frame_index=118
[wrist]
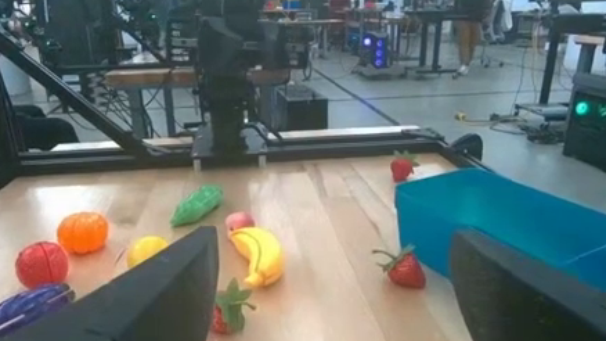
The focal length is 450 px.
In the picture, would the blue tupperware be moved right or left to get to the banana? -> left
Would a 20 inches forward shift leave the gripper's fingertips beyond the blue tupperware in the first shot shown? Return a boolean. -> true
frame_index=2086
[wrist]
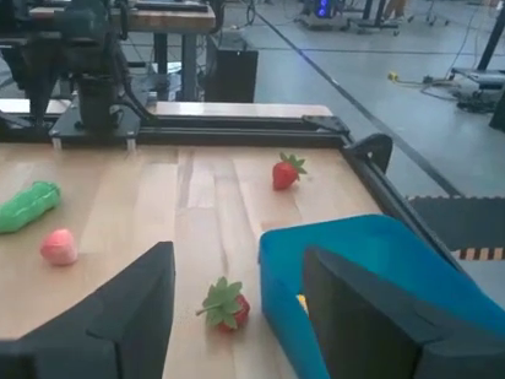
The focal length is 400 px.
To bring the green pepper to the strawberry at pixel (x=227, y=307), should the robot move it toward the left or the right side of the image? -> right
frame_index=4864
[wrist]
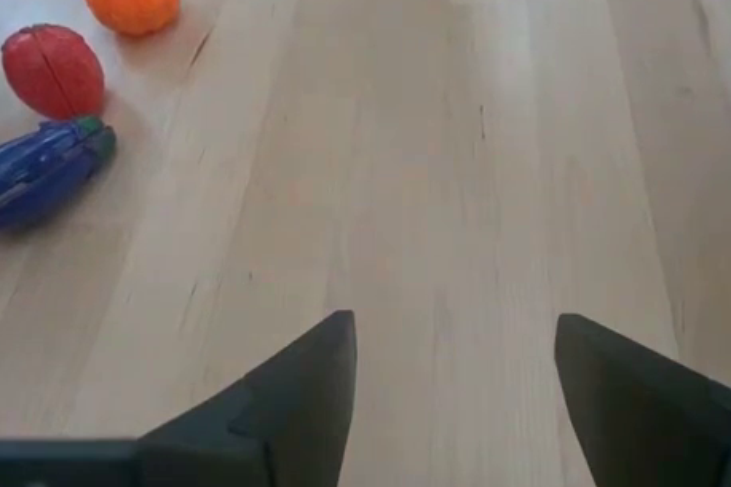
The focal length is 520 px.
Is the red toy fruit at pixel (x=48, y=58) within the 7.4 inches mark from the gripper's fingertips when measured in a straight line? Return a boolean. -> false
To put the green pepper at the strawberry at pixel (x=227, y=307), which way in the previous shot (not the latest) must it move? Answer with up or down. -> down
